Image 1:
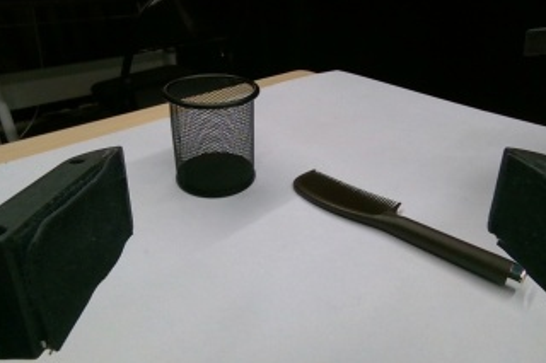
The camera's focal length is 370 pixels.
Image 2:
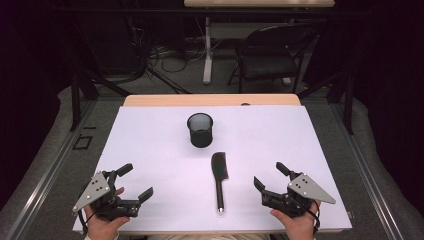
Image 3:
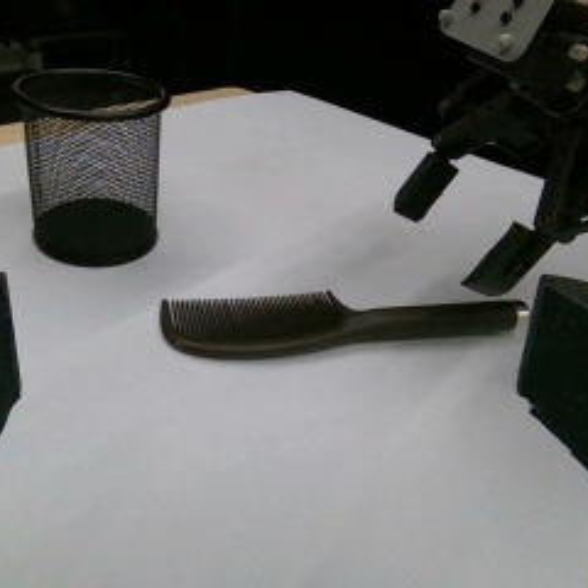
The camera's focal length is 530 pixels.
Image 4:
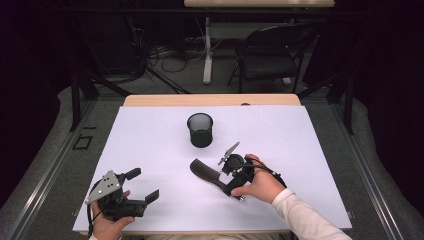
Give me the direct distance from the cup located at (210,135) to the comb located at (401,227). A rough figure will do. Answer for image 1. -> Around 7 inches.
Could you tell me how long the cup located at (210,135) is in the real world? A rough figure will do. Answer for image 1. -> Around 5 inches.
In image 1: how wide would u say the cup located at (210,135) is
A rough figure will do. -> Around 3 inches.
